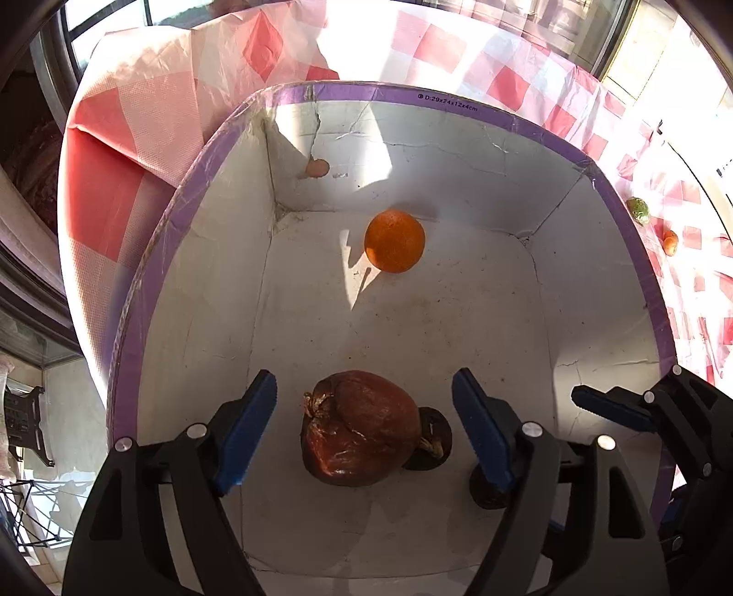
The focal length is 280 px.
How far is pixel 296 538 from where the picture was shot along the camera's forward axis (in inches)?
5.31

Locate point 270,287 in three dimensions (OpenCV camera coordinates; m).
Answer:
(-0.071, -0.011, 0.203)

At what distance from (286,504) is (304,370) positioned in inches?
3.76

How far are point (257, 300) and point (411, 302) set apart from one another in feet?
0.37

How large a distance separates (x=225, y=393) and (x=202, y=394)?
28mm

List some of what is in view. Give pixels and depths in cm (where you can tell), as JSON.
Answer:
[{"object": "brown fruit", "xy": [361, 428], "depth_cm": 11.8}, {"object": "box", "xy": [458, 107], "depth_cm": 14.6}, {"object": "red-and-white checked cloth", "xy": [458, 46]}, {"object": "orange", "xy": [395, 241], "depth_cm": 18.9}]

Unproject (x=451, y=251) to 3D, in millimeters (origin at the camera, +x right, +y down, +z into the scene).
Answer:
(74, -42, 230)

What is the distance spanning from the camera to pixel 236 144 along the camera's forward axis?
0.12 meters

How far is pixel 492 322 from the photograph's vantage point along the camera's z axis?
0.686 feet

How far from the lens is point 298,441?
16.4 centimetres

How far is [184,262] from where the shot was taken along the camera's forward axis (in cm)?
10.0

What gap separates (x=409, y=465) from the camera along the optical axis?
5.88 inches

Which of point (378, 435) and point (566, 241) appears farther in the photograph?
point (566, 241)

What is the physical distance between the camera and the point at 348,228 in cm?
22.8

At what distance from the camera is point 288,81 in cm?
21.0

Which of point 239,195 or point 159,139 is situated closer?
point 159,139

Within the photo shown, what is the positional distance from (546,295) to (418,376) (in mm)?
140

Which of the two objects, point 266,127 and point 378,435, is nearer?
point 378,435
